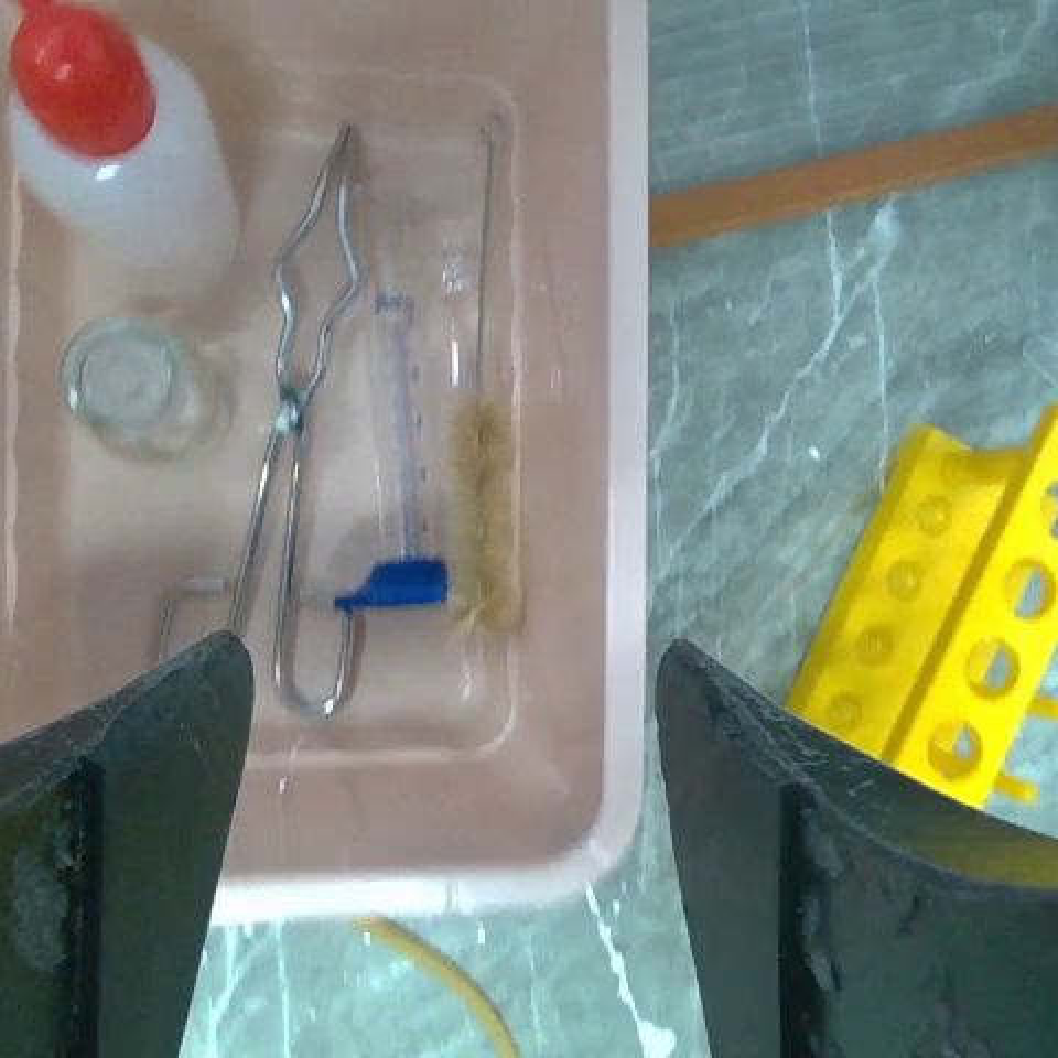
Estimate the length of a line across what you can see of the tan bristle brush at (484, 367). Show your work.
Real size: about 20.2 cm
Edges: (484, 120), (484, 629)
Apparent size = 629 - 120 = 509 px
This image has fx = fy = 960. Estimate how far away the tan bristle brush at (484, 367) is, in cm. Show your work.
Depth = focal length * real size / apparent size = 960 * 20.2 / 509 = 38.1 cm
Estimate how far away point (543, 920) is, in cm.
40.3
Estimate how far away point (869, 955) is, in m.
0.065
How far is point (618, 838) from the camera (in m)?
0.258
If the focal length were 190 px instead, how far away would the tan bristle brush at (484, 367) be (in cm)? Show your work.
Depth = focal length * real size / apparent size = 190 * 20.2 / 509 = 7.5 cm
